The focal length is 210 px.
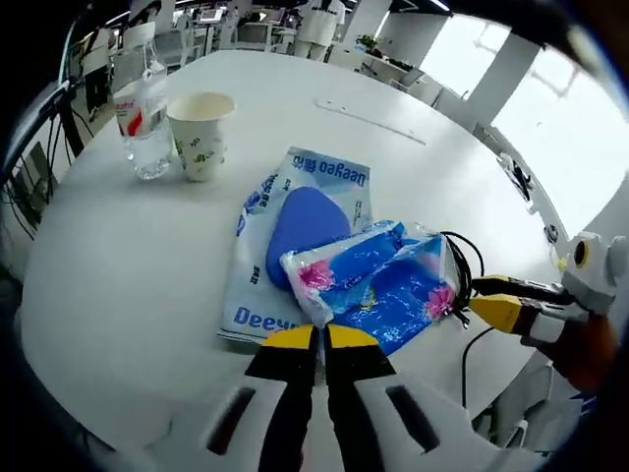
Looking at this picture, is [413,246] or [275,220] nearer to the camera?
[413,246]

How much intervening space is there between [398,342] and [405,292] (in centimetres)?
3.9

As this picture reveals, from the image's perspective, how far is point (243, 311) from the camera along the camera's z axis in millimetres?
132

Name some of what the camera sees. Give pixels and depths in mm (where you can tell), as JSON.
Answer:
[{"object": "clear water bottle", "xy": [137, 123]}, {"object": "round white table", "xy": [117, 255]}, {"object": "flat white Deeyeo packet", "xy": [254, 279], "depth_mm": 155}, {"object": "black coiled cable", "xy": [465, 279]}, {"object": "blue tissue pack", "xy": [384, 284], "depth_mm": 144}, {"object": "paper cup", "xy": [200, 138], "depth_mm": 145}]

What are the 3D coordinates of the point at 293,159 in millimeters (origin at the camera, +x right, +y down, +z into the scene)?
(-32, -88, 232)

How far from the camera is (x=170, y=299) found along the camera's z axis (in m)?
0.130

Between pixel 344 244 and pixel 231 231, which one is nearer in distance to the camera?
pixel 344 244

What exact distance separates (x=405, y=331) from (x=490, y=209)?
49.0cm

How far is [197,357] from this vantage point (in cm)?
11.5

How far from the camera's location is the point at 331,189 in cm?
23.1

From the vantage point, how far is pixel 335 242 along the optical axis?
15.3 centimetres

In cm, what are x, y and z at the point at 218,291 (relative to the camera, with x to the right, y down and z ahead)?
(-8.2, 4.6, 14.8)

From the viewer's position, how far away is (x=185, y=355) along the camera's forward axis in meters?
0.112

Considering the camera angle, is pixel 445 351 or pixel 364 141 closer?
pixel 445 351

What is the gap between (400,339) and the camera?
5.16 inches

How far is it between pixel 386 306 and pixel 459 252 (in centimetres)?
18.9

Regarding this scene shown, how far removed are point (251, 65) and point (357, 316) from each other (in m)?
0.727

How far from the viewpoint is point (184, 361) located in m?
0.110
